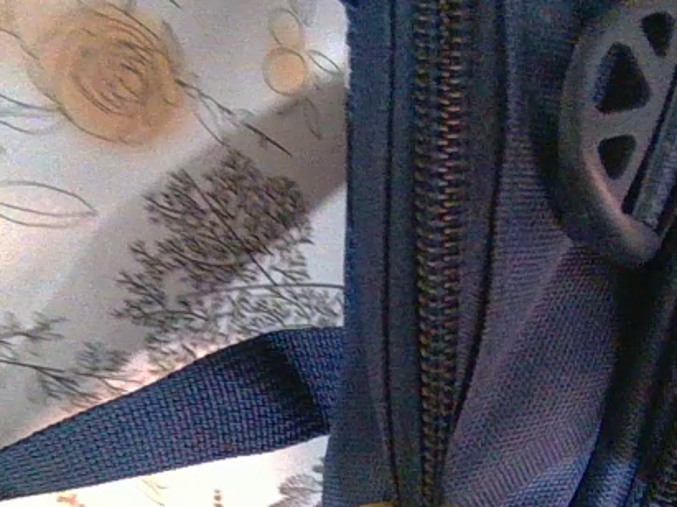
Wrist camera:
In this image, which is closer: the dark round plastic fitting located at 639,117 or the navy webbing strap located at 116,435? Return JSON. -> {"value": "dark round plastic fitting"}
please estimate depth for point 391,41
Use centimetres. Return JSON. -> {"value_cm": 7.5}
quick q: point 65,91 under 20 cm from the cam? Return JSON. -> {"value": true}
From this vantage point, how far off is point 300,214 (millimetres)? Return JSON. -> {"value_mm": 172}
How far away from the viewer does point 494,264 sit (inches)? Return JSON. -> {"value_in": 3.1}
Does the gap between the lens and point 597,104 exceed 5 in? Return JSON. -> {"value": false}
